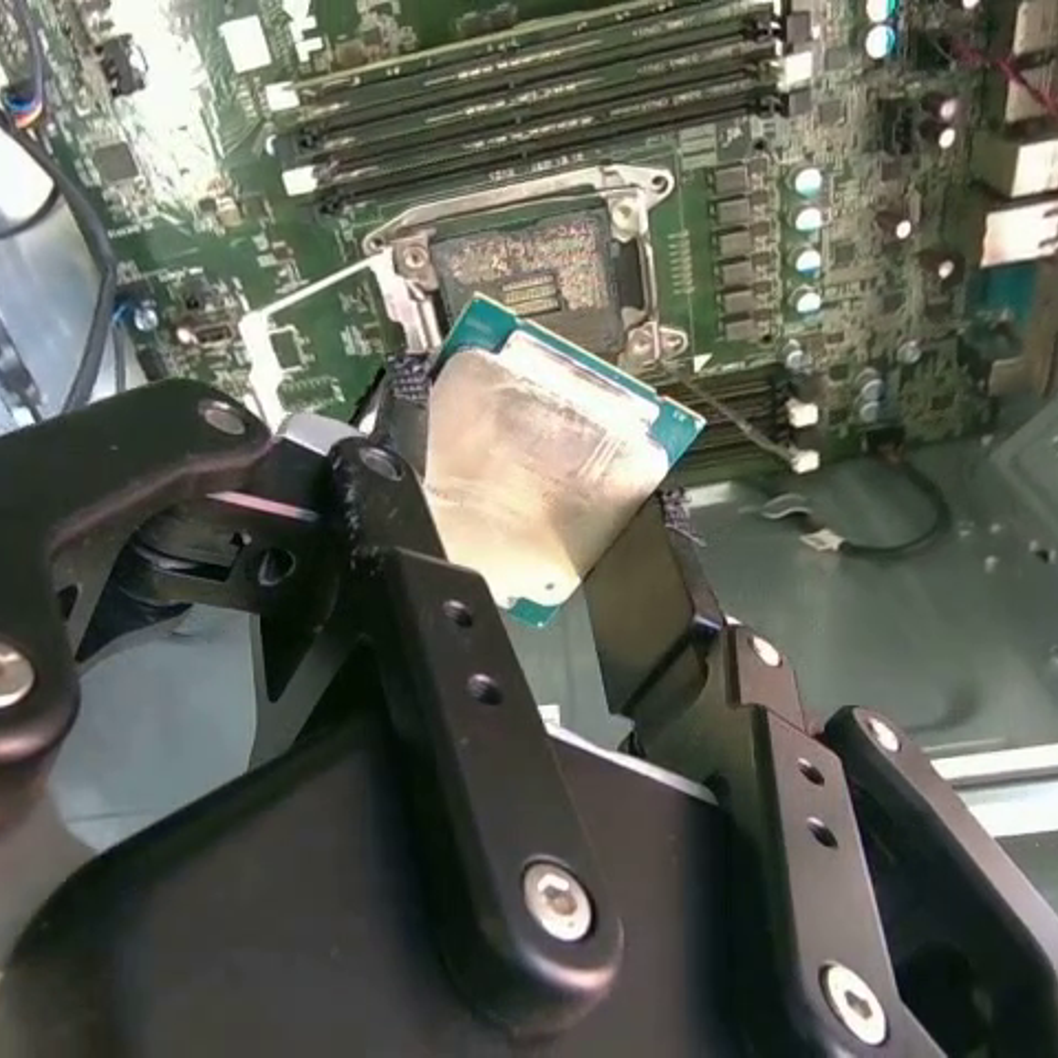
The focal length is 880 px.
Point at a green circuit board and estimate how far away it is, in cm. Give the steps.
Position in the image: (247, 137)
Opposite edges: (115, 238), (984, 238)
Apparent span = 984 − 115 = 869 px
True span ≈ 27.8 cm
Depth = focal length × true span / apparent span = 880 × 27.8 / 869 = 28.2 cm
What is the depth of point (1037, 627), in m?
0.253
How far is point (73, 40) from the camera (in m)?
0.258
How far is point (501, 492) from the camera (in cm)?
14.9
